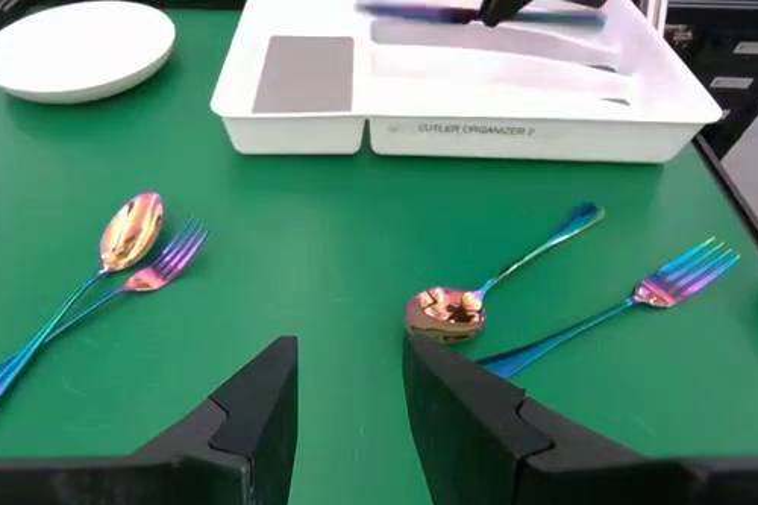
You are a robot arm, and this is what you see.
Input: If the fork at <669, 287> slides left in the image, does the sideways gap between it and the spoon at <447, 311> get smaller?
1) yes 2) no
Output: 1)
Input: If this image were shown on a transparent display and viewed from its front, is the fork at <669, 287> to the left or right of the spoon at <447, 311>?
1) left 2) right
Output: 2)
